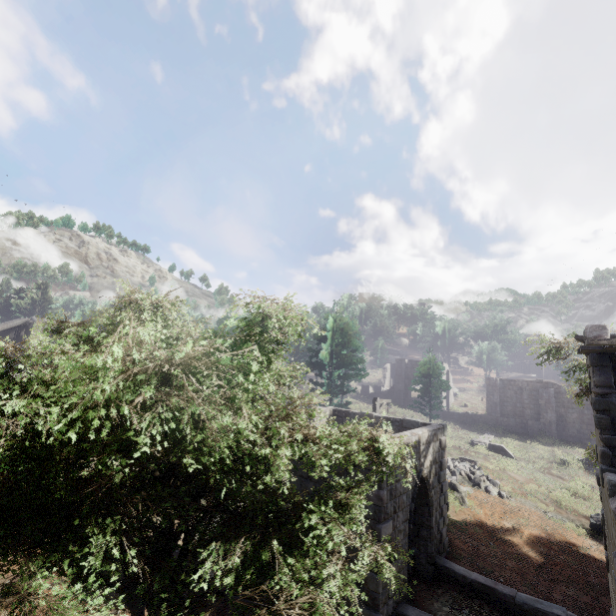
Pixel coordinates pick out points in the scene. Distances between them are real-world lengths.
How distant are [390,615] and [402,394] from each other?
35002mm

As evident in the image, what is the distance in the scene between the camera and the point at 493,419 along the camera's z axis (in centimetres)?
3684

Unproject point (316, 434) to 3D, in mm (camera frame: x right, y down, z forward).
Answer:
(143, 2028, 5074)

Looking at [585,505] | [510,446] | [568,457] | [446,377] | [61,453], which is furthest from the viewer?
[446,377]

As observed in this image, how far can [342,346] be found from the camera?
27.3 meters

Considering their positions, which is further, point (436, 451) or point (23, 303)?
point (23, 303)

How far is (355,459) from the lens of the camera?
16.3 ft

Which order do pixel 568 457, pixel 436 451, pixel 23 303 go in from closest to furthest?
pixel 436 451, pixel 568 457, pixel 23 303

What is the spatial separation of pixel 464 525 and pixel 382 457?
1413 cm

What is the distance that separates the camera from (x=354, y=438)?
5.05 m

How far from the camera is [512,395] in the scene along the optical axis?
36460 mm

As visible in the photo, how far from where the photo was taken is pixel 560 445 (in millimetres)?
31534

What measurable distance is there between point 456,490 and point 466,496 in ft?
1.96

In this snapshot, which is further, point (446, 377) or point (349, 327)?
point (446, 377)

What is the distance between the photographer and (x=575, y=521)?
17850 millimetres

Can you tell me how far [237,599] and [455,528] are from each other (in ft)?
46.1

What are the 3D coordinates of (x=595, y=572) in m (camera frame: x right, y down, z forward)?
(11.62, 10.72, 13.02)

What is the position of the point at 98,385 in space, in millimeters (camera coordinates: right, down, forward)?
(-1744, 655, 2639)

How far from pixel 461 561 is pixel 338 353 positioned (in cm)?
1650

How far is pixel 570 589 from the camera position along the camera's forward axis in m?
12.0

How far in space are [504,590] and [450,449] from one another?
17.6 m

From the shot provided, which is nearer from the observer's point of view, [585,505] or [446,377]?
[585,505]

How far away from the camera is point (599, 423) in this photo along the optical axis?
8.86m
